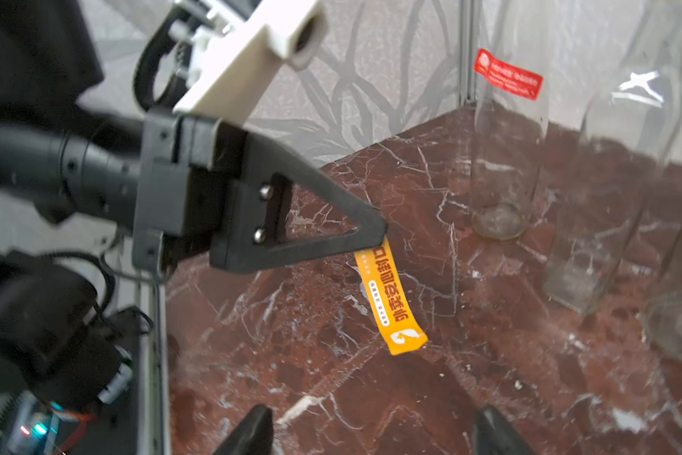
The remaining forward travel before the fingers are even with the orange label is 8.1 centimetres.
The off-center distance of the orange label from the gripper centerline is 1.0 centimetres to the right.
